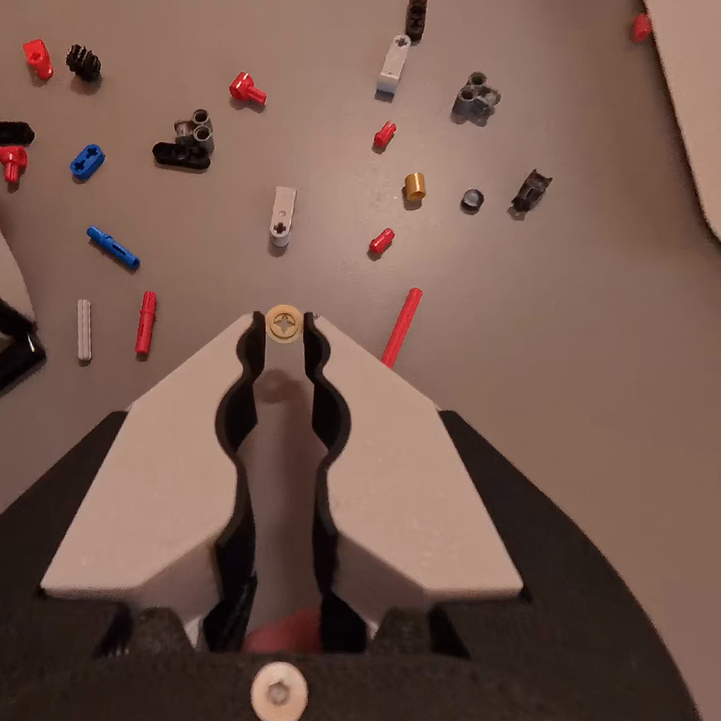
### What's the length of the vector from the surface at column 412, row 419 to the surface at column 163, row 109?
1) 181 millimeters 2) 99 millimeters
1

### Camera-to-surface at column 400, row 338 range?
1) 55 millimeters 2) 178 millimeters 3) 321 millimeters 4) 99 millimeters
2

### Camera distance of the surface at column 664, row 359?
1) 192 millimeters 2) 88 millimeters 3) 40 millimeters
1

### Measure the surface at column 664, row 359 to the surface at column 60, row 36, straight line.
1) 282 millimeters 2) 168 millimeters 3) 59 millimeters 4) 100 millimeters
1

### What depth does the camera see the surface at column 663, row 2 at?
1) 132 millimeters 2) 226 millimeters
2

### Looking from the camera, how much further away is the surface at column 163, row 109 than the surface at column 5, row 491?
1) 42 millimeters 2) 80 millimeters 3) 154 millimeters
1

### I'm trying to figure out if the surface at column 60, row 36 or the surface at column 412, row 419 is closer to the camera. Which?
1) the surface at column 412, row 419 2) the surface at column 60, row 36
1

